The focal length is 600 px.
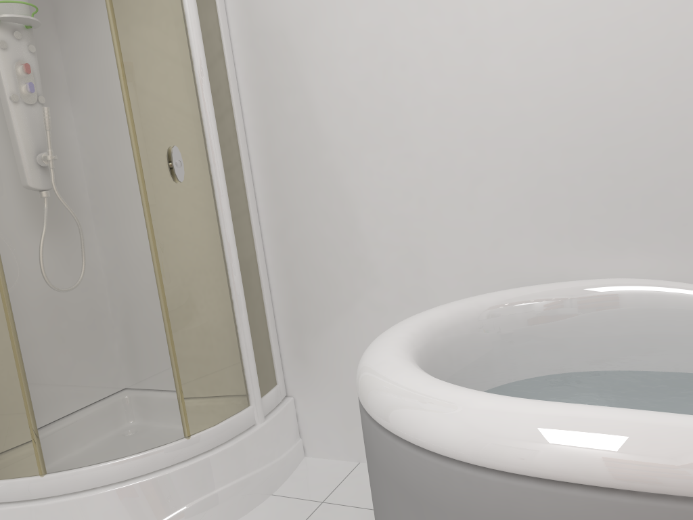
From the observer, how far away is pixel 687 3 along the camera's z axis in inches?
58.1

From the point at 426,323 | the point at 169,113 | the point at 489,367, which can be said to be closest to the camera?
the point at 426,323

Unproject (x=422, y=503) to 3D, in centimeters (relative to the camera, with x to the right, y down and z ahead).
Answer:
(12, 38, 93)

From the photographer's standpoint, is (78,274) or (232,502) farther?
(78,274)

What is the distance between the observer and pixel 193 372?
1.83 meters

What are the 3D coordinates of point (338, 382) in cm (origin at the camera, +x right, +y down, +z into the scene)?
(-3, 44, 214)

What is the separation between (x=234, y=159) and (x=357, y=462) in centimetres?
116

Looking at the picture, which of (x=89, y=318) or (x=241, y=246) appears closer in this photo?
(x=241, y=246)

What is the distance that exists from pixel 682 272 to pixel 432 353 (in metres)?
0.75

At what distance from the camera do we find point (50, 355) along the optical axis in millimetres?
2346

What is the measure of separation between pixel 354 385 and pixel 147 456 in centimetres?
72

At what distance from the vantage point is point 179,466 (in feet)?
5.86

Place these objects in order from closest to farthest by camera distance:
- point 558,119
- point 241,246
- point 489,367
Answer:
1. point 489,367
2. point 558,119
3. point 241,246

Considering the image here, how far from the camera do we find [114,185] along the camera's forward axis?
8.10 ft

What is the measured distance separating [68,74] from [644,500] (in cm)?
254

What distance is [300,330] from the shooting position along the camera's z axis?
2.18 metres

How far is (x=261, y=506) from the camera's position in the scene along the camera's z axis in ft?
6.40

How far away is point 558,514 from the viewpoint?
2.54 ft

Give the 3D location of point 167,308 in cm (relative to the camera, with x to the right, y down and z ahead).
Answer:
(-53, 14, 177)

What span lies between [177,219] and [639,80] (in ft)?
4.36

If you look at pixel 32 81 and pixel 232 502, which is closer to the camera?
pixel 232 502

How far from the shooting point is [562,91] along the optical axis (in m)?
1.64

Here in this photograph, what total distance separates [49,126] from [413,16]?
1.30 metres
